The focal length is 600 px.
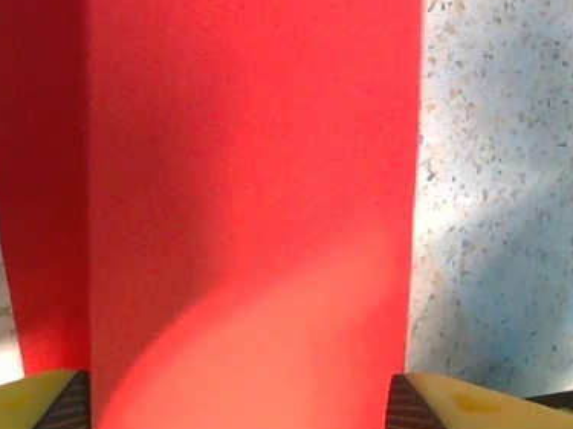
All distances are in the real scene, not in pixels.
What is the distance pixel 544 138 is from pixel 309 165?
100 mm

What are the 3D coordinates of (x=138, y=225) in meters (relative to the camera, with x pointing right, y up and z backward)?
(-0.028, -0.002, -0.110)

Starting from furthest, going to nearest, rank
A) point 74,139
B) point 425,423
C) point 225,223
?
1. point 225,223
2. point 74,139
3. point 425,423

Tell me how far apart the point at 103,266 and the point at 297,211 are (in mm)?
46

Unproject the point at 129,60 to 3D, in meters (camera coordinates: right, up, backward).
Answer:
(-0.028, 0.027, -0.102)

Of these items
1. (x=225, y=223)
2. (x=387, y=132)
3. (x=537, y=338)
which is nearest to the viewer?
(x=225, y=223)

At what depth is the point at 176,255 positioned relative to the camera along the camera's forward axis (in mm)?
116

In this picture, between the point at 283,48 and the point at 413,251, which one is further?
the point at 413,251

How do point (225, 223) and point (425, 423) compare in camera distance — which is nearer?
point (425, 423)

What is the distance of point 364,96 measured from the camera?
0.462ft

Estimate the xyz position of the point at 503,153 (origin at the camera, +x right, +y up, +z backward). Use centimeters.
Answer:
(6.5, 1.9, -18.4)

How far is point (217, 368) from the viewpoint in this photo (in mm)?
129

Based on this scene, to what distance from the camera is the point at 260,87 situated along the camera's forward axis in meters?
0.121

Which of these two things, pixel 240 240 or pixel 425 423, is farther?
pixel 240 240

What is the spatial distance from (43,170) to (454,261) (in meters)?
0.124

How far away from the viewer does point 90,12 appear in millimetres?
96

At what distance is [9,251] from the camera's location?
0.328 feet

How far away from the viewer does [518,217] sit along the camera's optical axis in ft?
0.646

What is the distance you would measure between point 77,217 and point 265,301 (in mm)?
48

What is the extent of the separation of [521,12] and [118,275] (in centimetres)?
13.9

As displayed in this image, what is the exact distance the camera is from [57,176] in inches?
3.94

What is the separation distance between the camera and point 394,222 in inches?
6.21

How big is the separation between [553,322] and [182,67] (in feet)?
0.577
